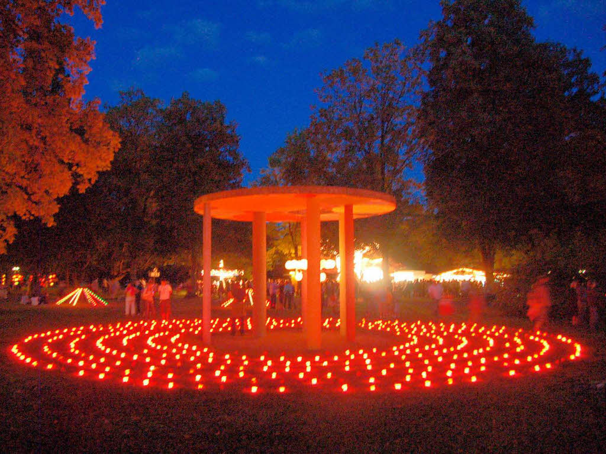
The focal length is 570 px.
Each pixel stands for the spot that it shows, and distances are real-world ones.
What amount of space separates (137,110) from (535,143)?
24.6 metres

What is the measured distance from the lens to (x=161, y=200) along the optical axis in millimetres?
37625

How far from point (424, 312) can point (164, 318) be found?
12.4 meters

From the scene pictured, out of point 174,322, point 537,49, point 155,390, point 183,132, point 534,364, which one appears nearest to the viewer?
point 155,390

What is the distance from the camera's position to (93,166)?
17.4 m

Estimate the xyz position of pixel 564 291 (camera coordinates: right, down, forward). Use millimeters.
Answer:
(10006, 2470, 21984)

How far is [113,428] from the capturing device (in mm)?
6547

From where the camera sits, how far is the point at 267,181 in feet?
147

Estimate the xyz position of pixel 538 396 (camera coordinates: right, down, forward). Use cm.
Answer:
(333, 239, 810)

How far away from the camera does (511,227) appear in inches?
981

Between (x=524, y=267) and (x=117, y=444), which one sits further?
(x=524, y=267)

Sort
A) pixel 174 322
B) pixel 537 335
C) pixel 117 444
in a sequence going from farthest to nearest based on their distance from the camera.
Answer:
1. pixel 174 322
2. pixel 537 335
3. pixel 117 444

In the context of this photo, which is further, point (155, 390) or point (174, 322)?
point (174, 322)

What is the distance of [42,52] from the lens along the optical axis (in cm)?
1575

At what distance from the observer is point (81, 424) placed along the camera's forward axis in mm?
6719

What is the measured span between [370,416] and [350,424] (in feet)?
1.61

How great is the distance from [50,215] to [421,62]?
19689mm

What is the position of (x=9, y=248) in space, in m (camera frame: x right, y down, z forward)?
(-14.99, 1.12, 29.28)

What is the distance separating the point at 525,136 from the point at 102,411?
69.1 feet

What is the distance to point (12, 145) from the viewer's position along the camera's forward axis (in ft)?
48.9

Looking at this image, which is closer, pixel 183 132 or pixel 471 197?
pixel 471 197

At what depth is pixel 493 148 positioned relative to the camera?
2500 centimetres

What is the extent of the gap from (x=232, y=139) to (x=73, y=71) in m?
23.7
